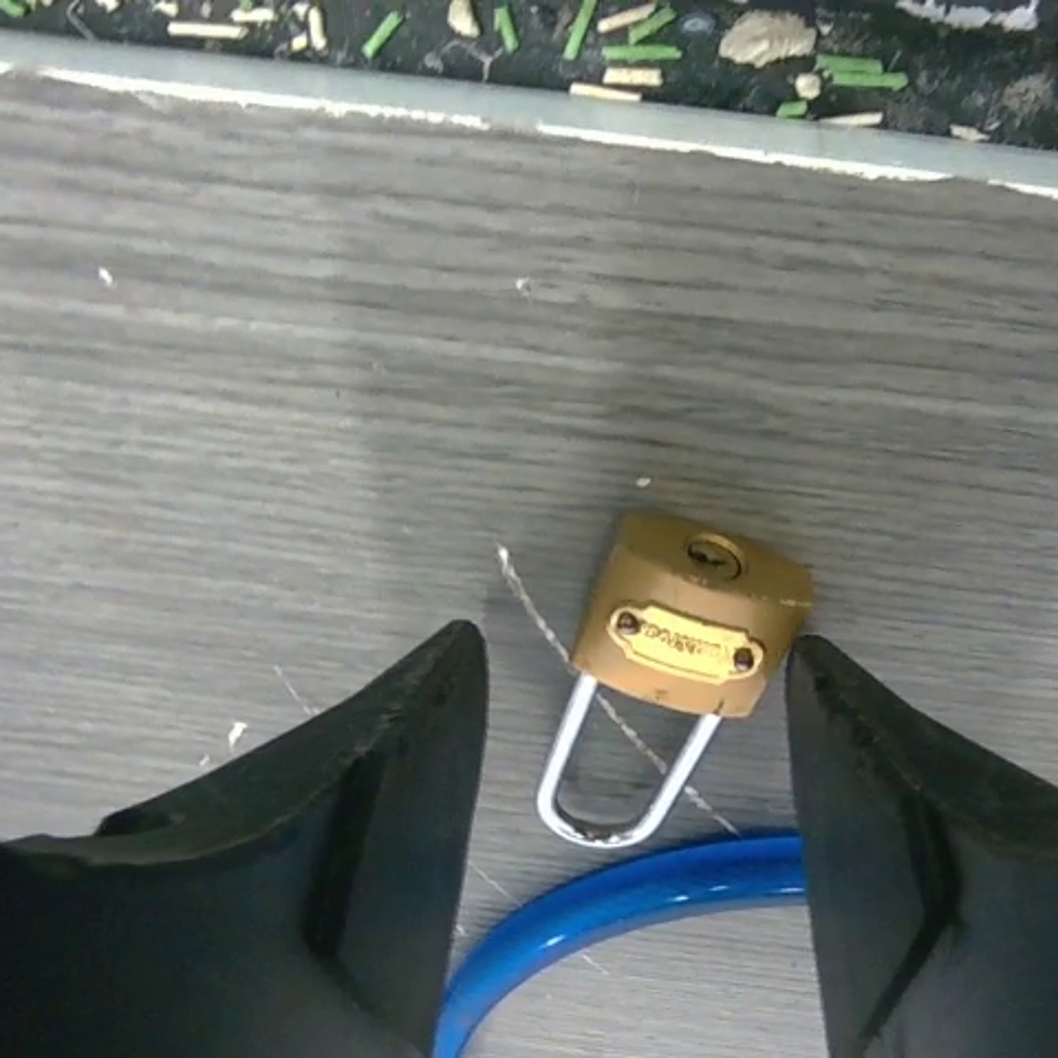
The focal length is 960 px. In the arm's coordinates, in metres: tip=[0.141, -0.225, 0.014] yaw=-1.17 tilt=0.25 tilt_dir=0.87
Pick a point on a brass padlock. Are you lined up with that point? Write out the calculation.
Brass padlock: at (693, 618)
Where the gripper would land: (629, 649)
Gap right in the picture ≈ 0.010 m
Gap up in the picture ≈ 0.014 m
Picture right, in the arm's axes = (cos(yaw), sin(yaw)) = (cos(-1.17), sin(-1.17)) = (0.390, -0.921)
Picture up, in the arm's axes = (-sin(yaw), cos(yaw)) = (0.921, 0.390)
Move = gap right · picture right + gap up · picture up = 0.010 · (0.390, -0.921) + 0.014 · (0.921, 0.390) = (0.017, -0.004) m
New position = tip + move = (0.141, -0.225) + (0.017, -0.004) = (0.158, -0.229) m
Distance to move = √(0.017² + (-0.004)²) = 0.017 m
Lined up (within 0.02 m)? 0.017 < 0.02, so yes
